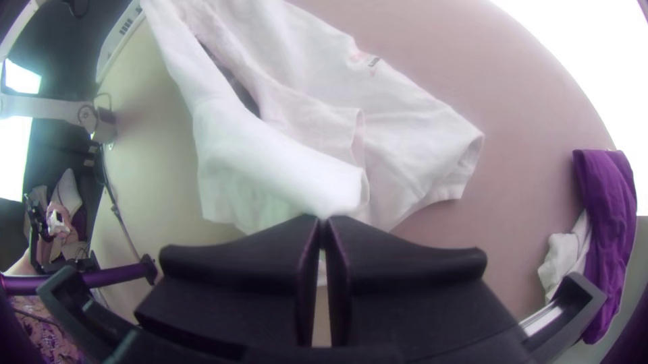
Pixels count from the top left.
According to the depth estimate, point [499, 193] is 204 millimetres from the camera.
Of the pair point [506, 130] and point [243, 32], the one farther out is point [243, 32].
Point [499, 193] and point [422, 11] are 259 millimetres apart.
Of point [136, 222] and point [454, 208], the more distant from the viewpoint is point [136, 222].
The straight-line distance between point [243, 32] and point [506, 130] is 351 millimetres.
